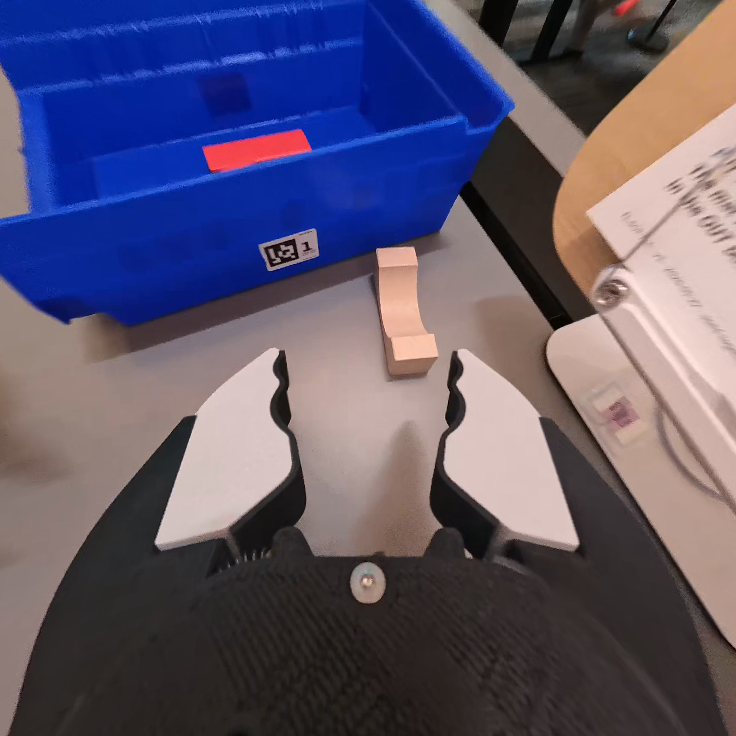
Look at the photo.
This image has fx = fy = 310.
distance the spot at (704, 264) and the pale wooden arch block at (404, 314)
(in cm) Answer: 15.4 cm
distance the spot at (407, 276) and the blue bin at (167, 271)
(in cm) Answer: 15.8 cm
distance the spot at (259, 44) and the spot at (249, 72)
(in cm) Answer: 2.1 cm
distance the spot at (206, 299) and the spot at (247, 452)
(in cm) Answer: 19.0 cm
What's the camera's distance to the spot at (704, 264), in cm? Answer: 11.7 cm
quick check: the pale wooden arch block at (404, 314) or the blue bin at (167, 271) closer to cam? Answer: the blue bin
